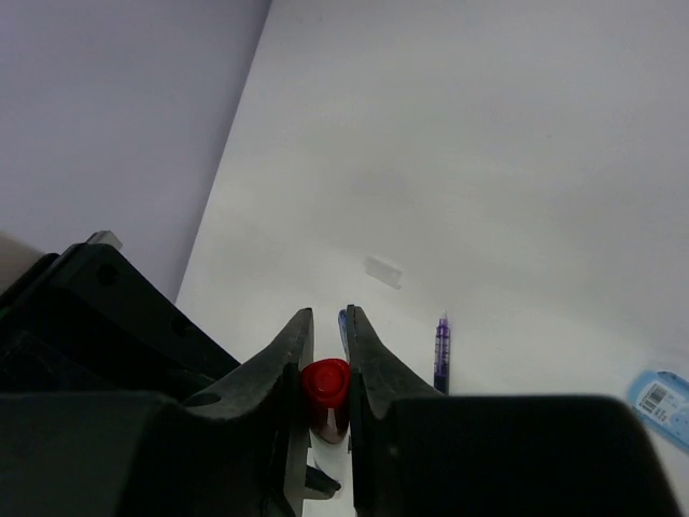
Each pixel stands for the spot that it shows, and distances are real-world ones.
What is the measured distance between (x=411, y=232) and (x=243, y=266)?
28.2cm

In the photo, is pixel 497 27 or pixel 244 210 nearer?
pixel 497 27

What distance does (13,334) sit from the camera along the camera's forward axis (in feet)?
0.42

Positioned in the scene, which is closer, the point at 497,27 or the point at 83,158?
the point at 497,27

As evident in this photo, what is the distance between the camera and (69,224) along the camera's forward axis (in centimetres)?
62.2

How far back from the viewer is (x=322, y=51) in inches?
20.64

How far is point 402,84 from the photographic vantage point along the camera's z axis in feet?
1.30

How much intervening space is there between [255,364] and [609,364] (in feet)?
0.68

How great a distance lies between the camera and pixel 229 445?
47 millimetres

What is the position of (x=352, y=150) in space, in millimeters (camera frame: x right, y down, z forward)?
(6, -114, 434)

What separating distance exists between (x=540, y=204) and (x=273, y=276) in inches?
12.27

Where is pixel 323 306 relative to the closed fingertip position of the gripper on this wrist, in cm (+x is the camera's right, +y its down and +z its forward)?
(-1.7, 2.4, 26.6)

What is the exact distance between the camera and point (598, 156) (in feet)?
0.82

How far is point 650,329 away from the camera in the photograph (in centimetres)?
21.2

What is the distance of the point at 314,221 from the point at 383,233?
109mm

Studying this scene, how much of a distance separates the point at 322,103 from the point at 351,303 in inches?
9.88

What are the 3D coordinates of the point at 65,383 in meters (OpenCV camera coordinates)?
(-0.087, 0.038, 0.130)

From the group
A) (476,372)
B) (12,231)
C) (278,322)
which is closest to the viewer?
(476,372)

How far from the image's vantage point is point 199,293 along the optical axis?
2.130 feet

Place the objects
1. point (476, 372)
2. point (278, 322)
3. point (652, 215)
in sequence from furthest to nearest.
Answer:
point (278, 322), point (476, 372), point (652, 215)

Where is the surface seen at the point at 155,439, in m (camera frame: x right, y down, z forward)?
(-0.015, 0.014, 0.034)

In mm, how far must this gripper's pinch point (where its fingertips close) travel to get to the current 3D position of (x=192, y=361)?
57

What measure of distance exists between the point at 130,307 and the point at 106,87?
58.6cm

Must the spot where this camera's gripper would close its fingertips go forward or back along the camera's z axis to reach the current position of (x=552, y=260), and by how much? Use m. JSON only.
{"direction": "forward", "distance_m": 0.108}

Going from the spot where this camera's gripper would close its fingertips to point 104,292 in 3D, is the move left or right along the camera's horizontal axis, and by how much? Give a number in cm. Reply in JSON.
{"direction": "left", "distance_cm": 7.9}

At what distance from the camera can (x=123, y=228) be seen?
0.67m

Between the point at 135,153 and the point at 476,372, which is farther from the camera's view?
the point at 135,153
